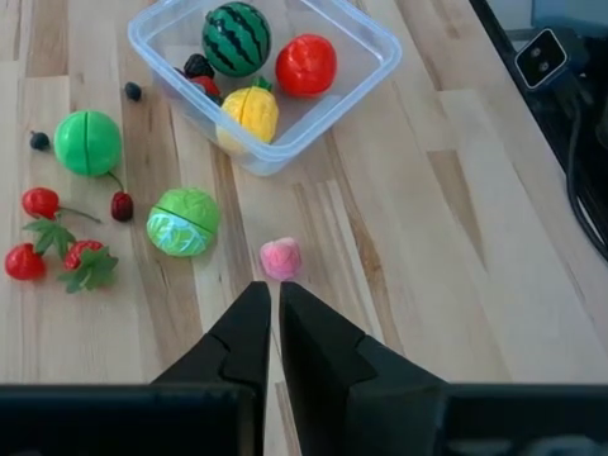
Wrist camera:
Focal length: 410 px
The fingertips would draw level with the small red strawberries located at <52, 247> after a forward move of eighteen centimetres.
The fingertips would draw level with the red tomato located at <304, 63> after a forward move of twenty-eight centimetres.
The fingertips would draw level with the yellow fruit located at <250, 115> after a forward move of twenty-three centimetres.
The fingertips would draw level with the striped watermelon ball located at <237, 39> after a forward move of twenty-eight centimetres.
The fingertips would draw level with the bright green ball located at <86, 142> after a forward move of twenty-one centimetres.
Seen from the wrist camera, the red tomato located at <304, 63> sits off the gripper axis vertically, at seven centimetres up.
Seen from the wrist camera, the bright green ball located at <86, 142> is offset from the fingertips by thirteen centimetres left.
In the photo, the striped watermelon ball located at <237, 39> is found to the left of the gripper.
